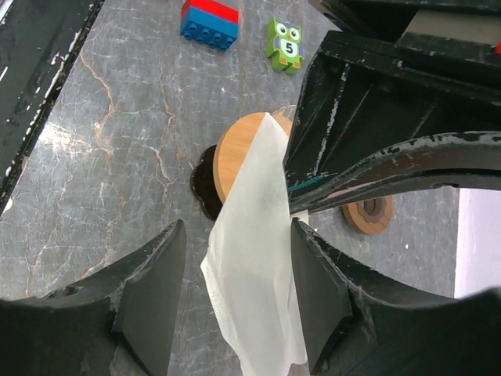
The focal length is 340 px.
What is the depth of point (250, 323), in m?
0.166
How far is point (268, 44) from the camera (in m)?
0.475
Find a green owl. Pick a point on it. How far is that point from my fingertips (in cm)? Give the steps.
Where the fingertips would meet: at (237, 227), depth ≈ 15.0 cm
Green owl: at (285, 51), depth ≈ 46.9 cm
Forward = object depth − fingertip depth = 46.9 − 15.0 = 31.9 cm
Right of the fingertips ≈ 6.3 cm
Down from the fingertips ≈ -20.8 cm
Straight-line distance = √(forward² + right² + down²) = √(31.9² + 6.3² + (-20.8)²) = 38.6 cm
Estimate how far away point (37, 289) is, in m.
0.299
